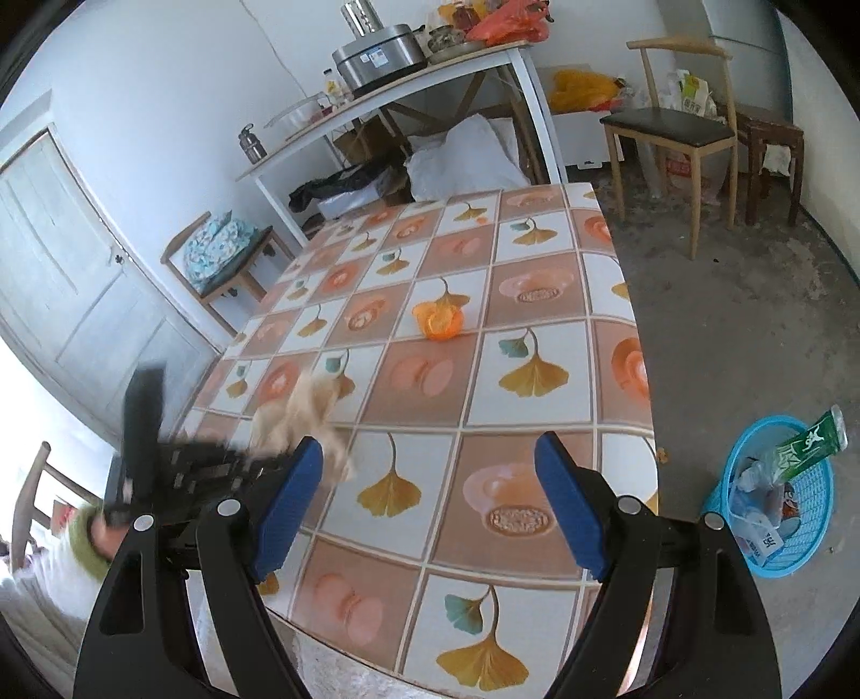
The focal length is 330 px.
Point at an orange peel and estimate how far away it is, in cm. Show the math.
Location: (438, 320)
Edges: (417, 322), (464, 319)
Apparent size = √((464 − 417)² + (322 − 319)²) = 47 px
Physical size ≈ 4.4 cm
Depth = focal length × physical size / apparent size = 330 × 4.4 / 47 = 30.9 cm
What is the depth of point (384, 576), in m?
0.176
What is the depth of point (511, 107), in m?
1.201
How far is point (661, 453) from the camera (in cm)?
52.5
